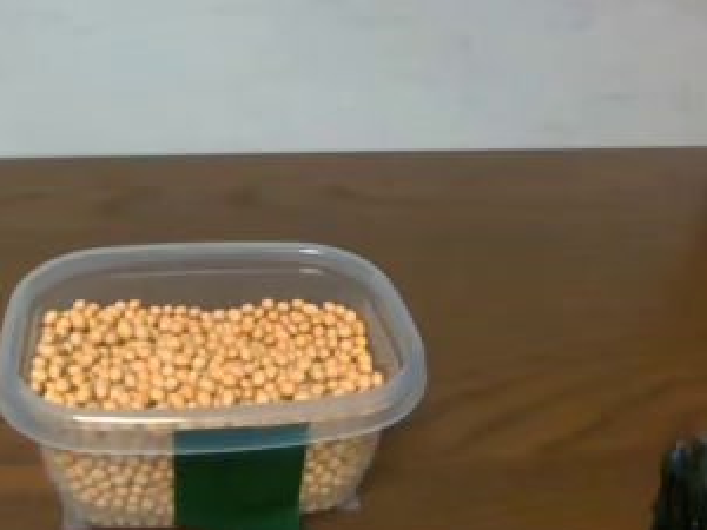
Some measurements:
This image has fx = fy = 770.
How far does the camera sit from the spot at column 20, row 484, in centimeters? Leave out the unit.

30.3

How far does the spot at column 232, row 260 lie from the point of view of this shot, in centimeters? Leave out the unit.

34.3

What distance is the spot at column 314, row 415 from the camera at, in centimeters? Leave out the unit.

26.1

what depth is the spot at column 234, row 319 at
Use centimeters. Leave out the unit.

32.9

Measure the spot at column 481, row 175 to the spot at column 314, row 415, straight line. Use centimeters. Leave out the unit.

41.5

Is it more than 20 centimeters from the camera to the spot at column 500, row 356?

Yes

